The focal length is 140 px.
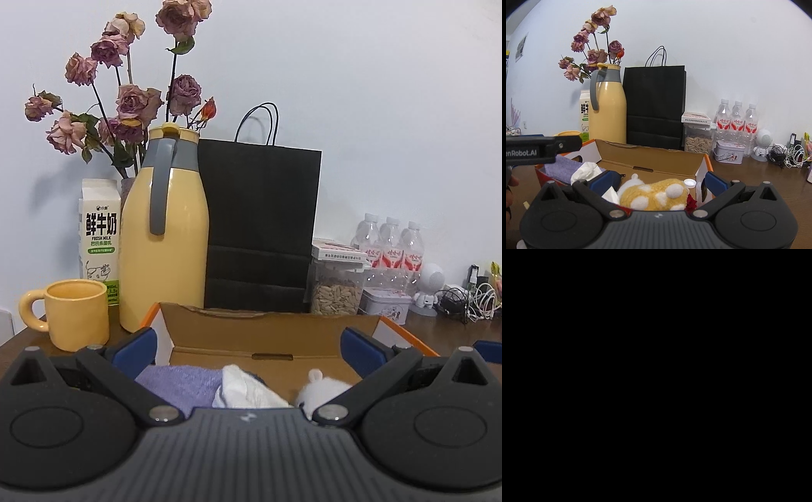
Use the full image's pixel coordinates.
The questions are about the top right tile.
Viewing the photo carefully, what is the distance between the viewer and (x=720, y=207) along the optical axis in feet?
0.197

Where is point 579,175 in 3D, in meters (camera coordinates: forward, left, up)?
(0.211, 0.136, -0.063)

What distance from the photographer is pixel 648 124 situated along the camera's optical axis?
0.542 metres

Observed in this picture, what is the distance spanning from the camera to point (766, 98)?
48.8cm

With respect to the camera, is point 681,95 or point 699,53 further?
point 699,53

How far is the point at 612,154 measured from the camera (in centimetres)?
40.5

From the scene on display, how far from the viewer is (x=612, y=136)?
17.72 inches

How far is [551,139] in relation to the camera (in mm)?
106

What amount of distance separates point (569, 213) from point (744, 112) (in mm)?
651

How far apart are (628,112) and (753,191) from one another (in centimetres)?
54.2

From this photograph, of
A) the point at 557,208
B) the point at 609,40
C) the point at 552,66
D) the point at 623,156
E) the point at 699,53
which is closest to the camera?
the point at 557,208

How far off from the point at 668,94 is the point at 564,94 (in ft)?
2.409

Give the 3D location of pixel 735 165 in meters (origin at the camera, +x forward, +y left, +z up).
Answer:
(0.450, -0.270, -0.097)

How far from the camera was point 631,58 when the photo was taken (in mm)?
604

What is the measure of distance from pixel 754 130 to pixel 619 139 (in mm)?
525

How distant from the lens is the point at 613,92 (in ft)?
1.397

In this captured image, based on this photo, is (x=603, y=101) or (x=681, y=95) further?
(x=681, y=95)
